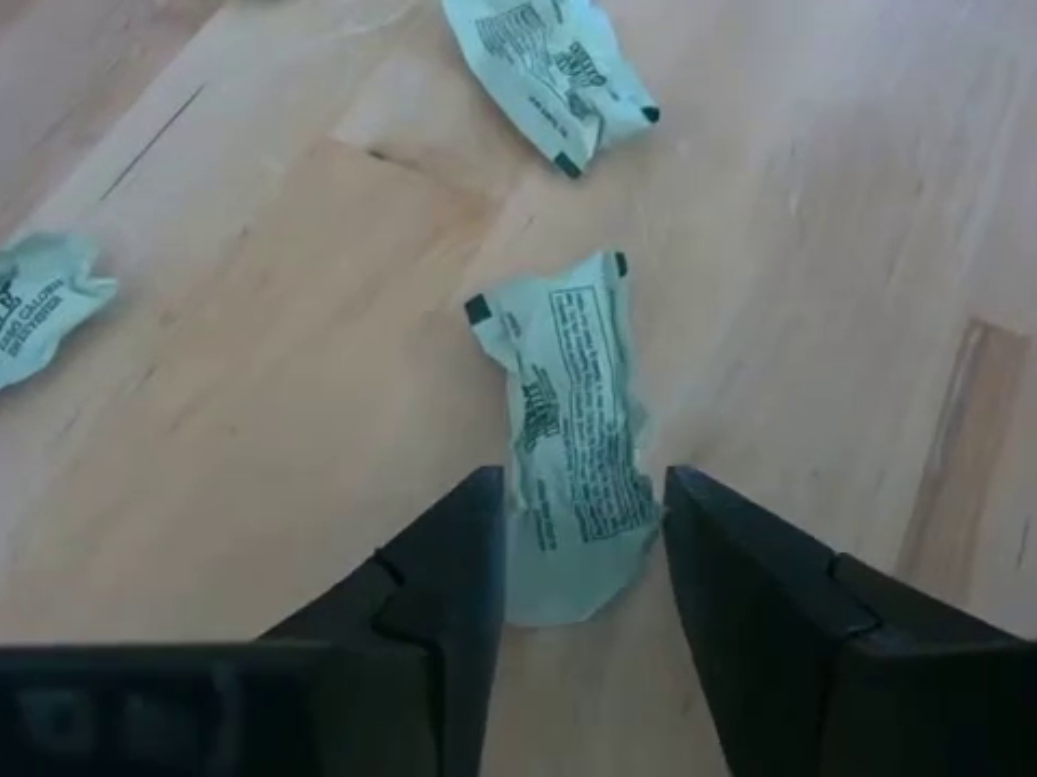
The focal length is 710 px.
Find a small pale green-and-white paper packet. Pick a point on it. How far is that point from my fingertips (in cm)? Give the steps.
Where the fingertips would meet: pixel (601, 505), depth ≈ 10.9 cm
Small pale green-and-white paper packet: pixel (549, 322), depth ≈ 12.1 cm
Forward = object depth − fingertip depth = 12.1 − 10.9 = 1.2 cm
Right of the fingertips ≈ -0.8 cm
Down from the fingertips ≈ -2.9 cm
Straight-line distance = √(forward² + right² + down²) = √(1.2² + (-0.8)² + (-2.9)²) = 3.2 cm
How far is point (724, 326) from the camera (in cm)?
12.6
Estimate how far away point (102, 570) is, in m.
0.11
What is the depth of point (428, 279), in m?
0.13
